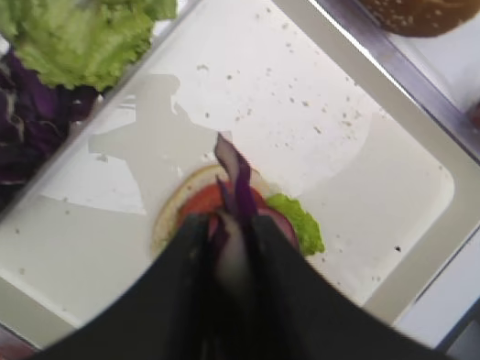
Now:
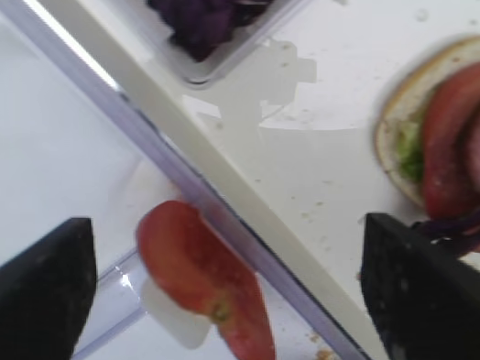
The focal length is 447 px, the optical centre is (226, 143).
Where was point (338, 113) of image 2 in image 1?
[122, 239]
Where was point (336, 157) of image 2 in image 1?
[130, 273]
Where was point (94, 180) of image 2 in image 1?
out of view
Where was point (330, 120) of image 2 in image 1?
[117, 246]
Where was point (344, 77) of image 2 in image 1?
[119, 212]
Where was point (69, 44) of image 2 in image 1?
out of view
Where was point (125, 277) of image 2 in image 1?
out of view
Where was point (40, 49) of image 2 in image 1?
out of view
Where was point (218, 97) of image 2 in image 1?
[20, 246]
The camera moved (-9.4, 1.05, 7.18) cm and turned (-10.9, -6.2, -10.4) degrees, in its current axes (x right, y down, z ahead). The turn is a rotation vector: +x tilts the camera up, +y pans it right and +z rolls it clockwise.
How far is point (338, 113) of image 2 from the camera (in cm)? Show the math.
In image 1: (122, 239)
Lens distortion: small
With the camera's turn undone = (122, 239) rotated by (10.9, 6.2, 10.4) degrees = (166, 137)
Shift in x = 166 − 338 = -172 px
Pixels from centre = 166 − 226 = -60 px
Depth = (focal length × move right − pixels from centre × move ahead) / shift = (447 × (-9.4) − (-60) × 7.18) / (-172) = (-4201.8 − (-430.8)) / (-172) = -3771 / (-172) = 21.9 cm
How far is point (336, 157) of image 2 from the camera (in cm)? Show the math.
In image 1: (130, 273)
Lens distortion: small
With the camera's turn undone = (130, 273) rotated by (10.9, 6.2, 10.4) degrees = (169, 169)
Shift in x = 169 − 336 = -167 px
Pixels from centre = 169 − 226 = -57 px
Depth = (focal length × move right − pixels from centre × move ahead) / shift = (447 × (-9.4) − (-57) × 7.18) / (-167) = (-4201.8 − (-409.26)) / (-167) = -3792.54 / (-167) = 22.7 cm
